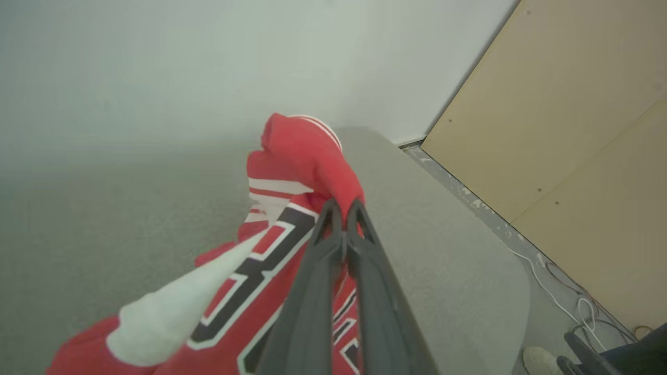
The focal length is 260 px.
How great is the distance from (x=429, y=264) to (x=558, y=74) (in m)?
0.943

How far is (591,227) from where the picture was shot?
87.0 cm

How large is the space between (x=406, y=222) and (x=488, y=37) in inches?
42.04

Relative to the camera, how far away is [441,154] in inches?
51.06

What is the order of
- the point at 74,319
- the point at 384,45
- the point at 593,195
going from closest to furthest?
the point at 74,319 → the point at 384,45 → the point at 593,195

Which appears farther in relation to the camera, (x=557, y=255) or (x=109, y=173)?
(x=557, y=255)

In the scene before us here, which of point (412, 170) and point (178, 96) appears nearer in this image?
point (178, 96)

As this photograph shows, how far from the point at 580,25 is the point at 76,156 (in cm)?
135.4

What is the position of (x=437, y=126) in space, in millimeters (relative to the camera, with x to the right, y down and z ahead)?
(516, -363, 1264)

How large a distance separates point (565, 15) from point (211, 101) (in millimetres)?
1115

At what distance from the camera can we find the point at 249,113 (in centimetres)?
57.1

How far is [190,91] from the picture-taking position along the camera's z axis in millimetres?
451

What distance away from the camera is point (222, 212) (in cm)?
28.6

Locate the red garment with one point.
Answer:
[303,151]

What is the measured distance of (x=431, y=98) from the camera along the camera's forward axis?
109.3cm

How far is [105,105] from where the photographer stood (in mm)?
376

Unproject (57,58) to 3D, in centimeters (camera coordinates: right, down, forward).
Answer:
(-36.0, -18.2, 30.2)

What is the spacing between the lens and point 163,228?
0.813 ft
